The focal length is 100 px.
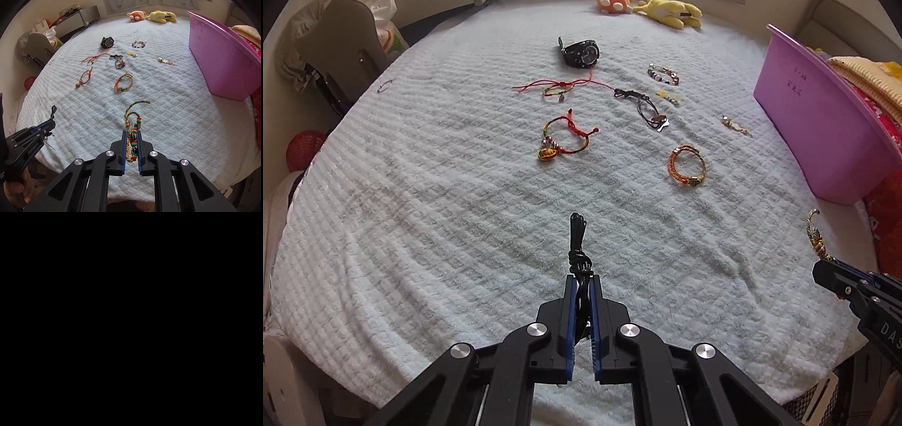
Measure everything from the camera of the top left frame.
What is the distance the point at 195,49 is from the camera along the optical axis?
268 millimetres

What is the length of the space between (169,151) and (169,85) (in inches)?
6.56

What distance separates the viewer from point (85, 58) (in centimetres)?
39.1

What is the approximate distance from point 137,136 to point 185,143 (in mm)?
135

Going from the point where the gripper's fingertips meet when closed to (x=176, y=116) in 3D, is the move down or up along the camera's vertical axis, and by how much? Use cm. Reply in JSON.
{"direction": "up", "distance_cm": 2.4}

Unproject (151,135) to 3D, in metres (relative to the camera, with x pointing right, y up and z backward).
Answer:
(0.042, -0.050, -0.204)

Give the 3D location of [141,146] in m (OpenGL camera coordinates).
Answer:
(0.010, -0.032, -0.089)

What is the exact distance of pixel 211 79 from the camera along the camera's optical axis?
204 mm

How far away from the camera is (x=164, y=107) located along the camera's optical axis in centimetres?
22.8

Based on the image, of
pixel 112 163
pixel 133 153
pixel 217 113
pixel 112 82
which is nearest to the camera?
pixel 112 163

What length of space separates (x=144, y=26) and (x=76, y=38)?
1.987ft

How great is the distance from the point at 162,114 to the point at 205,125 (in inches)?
4.53

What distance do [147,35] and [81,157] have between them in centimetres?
59.7

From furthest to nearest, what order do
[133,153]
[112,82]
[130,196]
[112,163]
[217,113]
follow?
[112,82] → [217,113] → [130,196] → [133,153] → [112,163]

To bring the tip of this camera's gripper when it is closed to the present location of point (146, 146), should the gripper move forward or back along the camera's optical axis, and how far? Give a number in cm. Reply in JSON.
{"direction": "back", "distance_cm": 4.0}

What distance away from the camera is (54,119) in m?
0.263

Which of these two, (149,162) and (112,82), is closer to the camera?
(149,162)

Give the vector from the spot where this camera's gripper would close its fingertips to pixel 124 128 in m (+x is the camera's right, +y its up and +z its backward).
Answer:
(-0.016, 0.000, -0.090)

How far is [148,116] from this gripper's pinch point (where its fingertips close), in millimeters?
107

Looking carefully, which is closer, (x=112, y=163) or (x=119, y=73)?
(x=112, y=163)

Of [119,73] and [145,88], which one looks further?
[119,73]

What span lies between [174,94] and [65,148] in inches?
12.64

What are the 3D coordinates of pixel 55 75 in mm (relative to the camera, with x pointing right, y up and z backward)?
(-405, 196, -397)

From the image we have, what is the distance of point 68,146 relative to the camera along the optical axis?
21.4 centimetres

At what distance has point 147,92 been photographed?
24.9 cm

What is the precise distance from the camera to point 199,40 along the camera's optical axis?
0.209 m

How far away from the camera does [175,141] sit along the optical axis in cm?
18.9
